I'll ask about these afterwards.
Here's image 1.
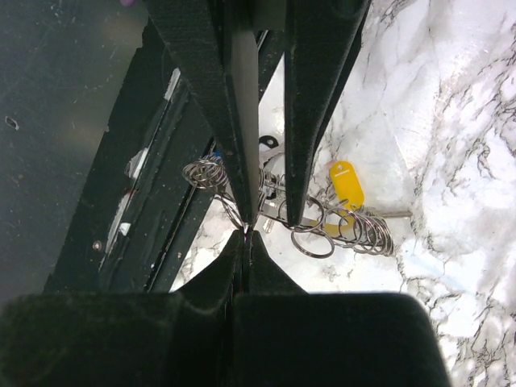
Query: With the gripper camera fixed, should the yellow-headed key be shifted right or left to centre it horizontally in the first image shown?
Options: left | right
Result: left
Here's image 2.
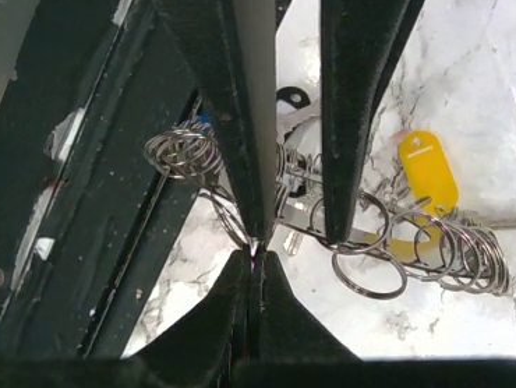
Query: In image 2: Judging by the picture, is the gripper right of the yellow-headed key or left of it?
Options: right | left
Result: left
